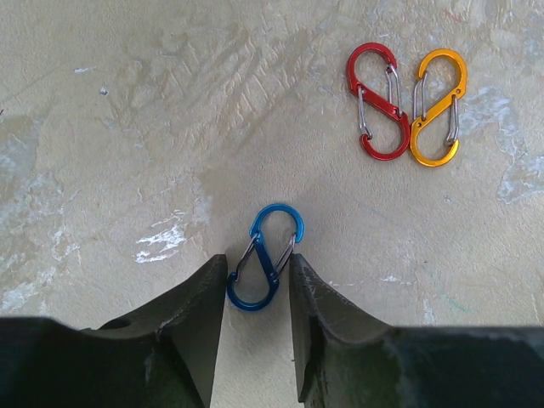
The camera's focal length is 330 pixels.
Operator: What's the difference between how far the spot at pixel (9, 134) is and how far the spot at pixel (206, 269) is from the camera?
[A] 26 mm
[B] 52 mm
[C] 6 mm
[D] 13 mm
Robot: A
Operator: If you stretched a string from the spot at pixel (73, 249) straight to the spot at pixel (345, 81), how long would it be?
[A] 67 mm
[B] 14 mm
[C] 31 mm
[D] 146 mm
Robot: D
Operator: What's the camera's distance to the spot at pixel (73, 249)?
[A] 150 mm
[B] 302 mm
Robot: A
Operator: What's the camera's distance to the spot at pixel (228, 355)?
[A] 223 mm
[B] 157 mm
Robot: B
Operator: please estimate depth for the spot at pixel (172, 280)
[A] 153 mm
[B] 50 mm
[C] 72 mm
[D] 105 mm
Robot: A
